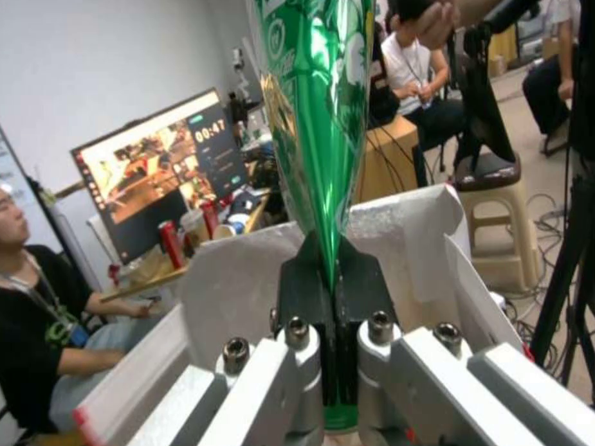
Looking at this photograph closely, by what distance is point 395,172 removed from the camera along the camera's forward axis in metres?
1.486

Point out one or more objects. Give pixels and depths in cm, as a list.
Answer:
- can (318, 120): 10.9 cm

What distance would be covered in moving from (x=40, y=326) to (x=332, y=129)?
1.716 m

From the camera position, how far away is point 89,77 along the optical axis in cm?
288.9

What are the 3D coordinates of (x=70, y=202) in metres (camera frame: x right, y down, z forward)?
(-1.785, -0.119, 2.439)

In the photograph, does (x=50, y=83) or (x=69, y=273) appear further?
(x=50, y=83)

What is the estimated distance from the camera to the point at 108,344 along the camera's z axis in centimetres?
144.5

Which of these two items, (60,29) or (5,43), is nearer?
(5,43)

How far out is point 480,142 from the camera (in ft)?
5.221

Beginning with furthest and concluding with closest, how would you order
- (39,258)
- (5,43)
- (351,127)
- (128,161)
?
(5,43) > (39,258) > (128,161) > (351,127)

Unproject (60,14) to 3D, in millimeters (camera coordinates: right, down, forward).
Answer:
(-2072, -1373, 2723)

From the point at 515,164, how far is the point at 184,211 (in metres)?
1.504

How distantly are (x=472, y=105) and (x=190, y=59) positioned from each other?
4.004 metres

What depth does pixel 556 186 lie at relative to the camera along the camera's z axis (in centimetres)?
212.7

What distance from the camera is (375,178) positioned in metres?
1.502

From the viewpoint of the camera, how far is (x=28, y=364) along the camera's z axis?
4.062 ft

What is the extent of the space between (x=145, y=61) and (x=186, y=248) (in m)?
3.054

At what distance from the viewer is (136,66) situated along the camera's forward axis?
3.455m
